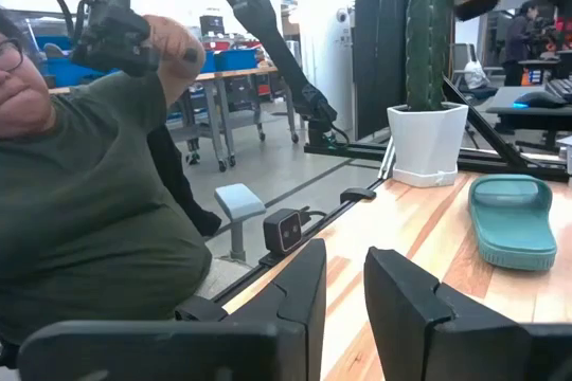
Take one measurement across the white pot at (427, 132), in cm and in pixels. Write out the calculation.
True size ≈ 13.4 cm
Opposite edges: (428, 112), (432, 185)
Size in pixels = √((432 - 428)² + (185 - 112)²) = 73 px
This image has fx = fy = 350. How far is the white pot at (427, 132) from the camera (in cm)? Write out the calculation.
Depth = focal length × true size / size in pixels = 350 × 13.4 / 73 = 64.2 cm
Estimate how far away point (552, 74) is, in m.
3.129
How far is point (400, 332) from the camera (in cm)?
7.4
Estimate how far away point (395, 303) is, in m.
0.076
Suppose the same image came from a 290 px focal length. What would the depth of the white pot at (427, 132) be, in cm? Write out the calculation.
Depth = focal length × true size / size in pixels = 290 × 13.4 / 73 = 53.2 cm
